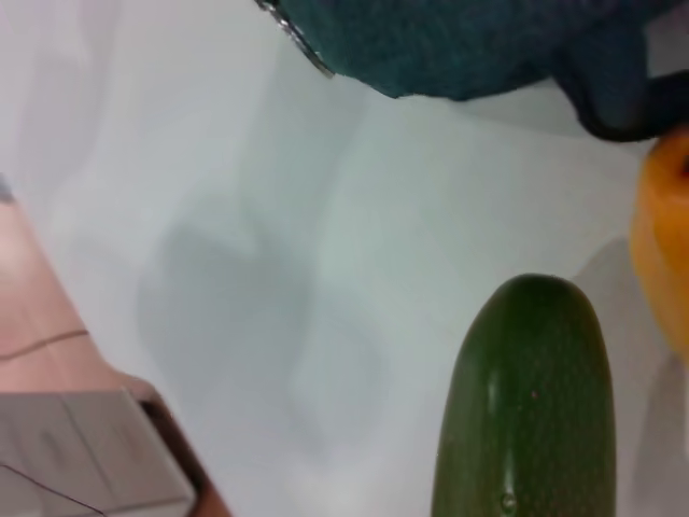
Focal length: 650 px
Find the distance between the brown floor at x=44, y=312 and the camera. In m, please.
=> approximately 1.92 m
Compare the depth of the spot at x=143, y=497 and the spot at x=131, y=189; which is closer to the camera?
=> the spot at x=131, y=189
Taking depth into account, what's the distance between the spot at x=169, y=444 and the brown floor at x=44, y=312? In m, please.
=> approximately 0.60 m
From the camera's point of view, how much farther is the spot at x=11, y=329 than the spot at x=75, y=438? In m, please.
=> approximately 0.55 m
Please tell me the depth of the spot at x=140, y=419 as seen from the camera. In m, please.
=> approximately 1.66 m
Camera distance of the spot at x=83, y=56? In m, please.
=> approximately 0.49 m
